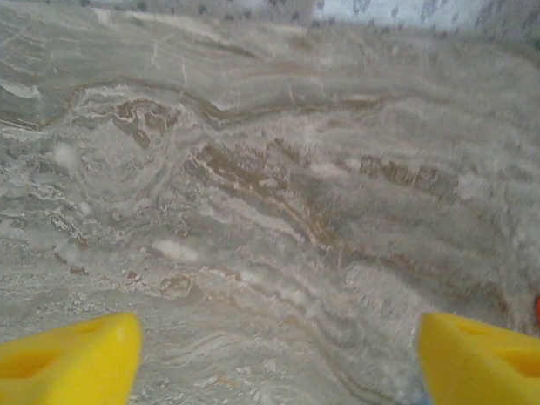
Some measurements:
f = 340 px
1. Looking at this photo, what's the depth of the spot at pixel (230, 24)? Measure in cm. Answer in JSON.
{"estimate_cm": 37.4}
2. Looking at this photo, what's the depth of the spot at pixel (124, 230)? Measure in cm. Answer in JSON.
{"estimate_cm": 24.5}
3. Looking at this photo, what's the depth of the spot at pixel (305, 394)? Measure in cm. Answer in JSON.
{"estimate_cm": 23.1}
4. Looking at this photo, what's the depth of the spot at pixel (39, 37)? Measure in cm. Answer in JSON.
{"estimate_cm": 29.5}
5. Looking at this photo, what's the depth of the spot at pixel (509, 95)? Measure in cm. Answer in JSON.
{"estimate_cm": 47.9}
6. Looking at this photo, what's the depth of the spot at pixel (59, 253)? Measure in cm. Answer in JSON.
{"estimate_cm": 22.6}
